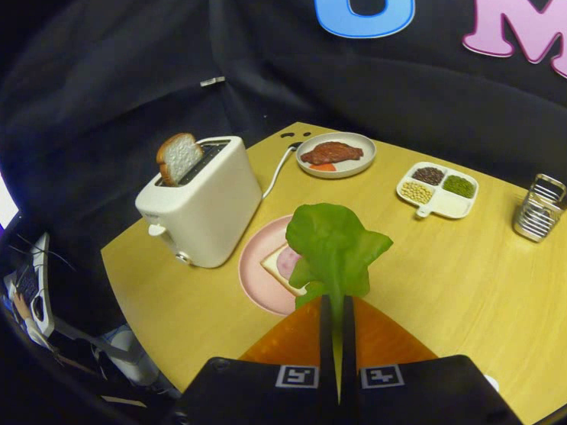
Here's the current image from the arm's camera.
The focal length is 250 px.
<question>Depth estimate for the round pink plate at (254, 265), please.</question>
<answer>391 millimeters or so.</answer>
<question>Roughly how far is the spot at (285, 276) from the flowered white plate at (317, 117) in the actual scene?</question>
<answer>I can't find the flowered white plate in this picture.</answer>
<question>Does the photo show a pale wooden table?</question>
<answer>Yes</answer>
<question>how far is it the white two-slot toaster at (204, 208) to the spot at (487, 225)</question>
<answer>That's roughly 484 millimeters.</answer>
